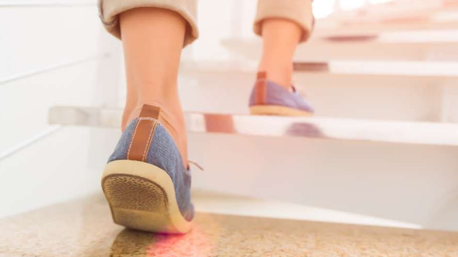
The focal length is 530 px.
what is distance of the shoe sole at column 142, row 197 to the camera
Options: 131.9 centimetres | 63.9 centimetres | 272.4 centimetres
63.9 centimetres
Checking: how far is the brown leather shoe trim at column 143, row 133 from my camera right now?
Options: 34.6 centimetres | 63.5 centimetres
63.5 centimetres
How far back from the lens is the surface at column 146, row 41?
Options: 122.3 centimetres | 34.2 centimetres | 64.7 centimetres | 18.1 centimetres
64.7 centimetres
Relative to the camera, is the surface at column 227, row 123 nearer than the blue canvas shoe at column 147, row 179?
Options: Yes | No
No
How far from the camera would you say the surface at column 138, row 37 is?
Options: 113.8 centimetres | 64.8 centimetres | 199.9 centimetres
64.8 centimetres
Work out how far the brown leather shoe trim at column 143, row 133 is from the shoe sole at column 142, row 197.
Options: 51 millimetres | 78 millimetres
78 millimetres
